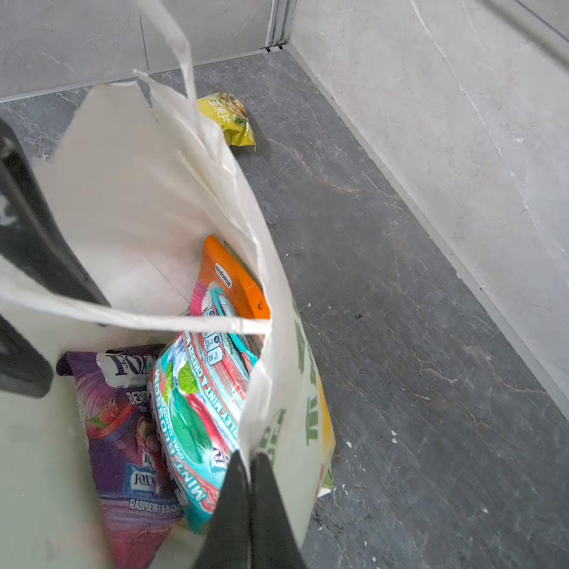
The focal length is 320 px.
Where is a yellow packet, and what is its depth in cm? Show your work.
Position in the image: (219, 105)
Edge pixels: (210, 95), (252, 145)
Apparent size = sqrt((252 - 210)^2 + (145 - 95)^2) = 65 px
Physical size: about 9.5 cm
Distance from the camera = focal length * physical size / apparent size = 320 * 9.5 / 65 = 46.8 cm
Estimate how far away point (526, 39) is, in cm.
32.6
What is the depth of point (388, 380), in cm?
37.0
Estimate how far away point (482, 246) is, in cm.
43.3
